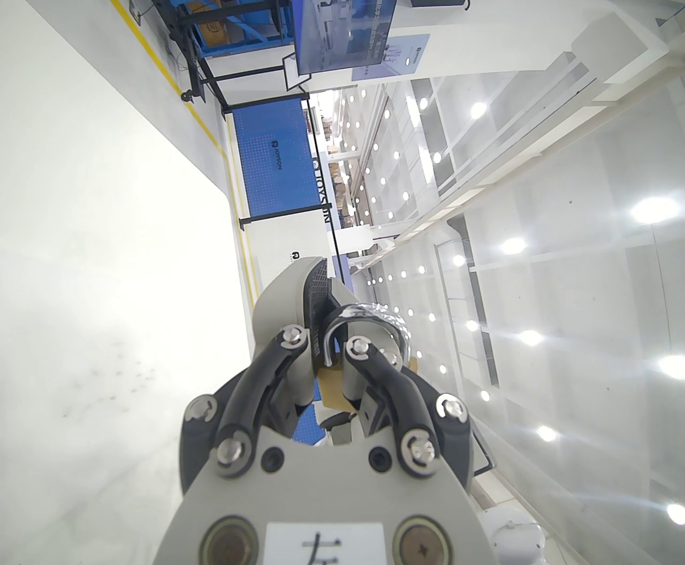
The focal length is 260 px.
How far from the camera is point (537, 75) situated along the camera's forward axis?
3.319m

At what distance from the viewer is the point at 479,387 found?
5.754 m

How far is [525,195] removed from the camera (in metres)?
3.970

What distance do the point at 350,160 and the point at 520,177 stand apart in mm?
4790

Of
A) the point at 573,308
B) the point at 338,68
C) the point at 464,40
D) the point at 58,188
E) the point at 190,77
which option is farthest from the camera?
the point at 573,308

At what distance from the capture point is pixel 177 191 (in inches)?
17.02

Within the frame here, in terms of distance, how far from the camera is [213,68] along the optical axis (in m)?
2.588

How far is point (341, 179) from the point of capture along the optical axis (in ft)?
25.236

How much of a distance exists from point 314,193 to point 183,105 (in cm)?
163.8

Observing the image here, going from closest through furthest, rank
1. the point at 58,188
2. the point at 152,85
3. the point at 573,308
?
the point at 58,188 < the point at 152,85 < the point at 573,308

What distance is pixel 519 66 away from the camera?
289.0cm

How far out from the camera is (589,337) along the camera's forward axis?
339.3 cm

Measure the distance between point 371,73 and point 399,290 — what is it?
613.2 centimetres

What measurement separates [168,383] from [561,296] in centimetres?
498.3

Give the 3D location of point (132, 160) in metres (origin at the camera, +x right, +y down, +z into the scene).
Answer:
(-0.263, -0.161, 0.322)

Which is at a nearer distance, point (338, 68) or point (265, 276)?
point (338, 68)

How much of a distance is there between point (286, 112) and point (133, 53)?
2081mm

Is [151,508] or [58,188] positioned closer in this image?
[58,188]

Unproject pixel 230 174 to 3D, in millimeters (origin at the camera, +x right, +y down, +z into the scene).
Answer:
(-1267, -1354, 3142)

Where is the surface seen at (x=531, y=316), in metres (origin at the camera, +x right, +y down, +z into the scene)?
(3.386, 0.572, 4.223)

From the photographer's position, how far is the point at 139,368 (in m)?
0.287

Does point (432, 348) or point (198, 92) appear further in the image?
point (432, 348)

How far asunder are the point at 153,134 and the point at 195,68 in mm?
2383
